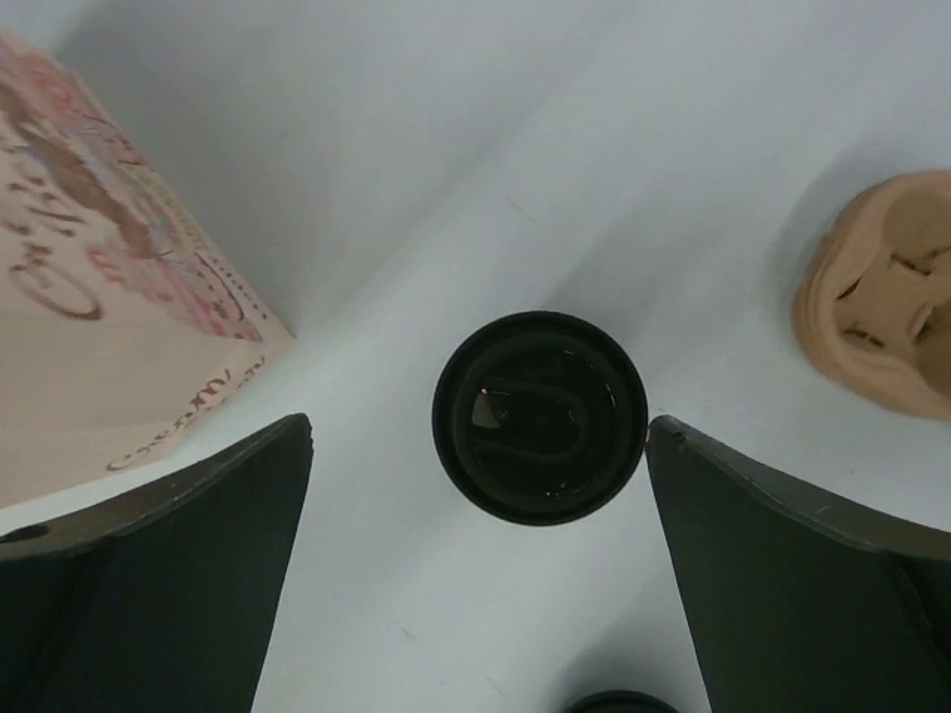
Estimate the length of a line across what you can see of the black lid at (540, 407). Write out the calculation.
Physical span ≈ 8.7 cm
Opposite edges: (540, 312), (540, 525)
Apparent span = 525 − 312 = 213 px
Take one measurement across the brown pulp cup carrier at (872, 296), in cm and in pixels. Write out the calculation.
Physical span ≈ 9.9 cm
Opposite edges: (872, 187), (872, 398)
Apparent span = 398 − 187 = 211 px
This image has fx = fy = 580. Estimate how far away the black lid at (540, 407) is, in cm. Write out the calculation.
Distance from the camera = focal length × physical span / apparent span = 580 × 8.7 / 213 = 23.7 cm
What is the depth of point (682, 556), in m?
0.13
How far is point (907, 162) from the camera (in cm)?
32.2
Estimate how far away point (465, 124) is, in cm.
33.3
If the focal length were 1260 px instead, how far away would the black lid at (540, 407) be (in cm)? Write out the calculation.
Distance from the camera = focal length × physical span / apparent span = 1260 × 8.7 / 213 = 51.5 cm
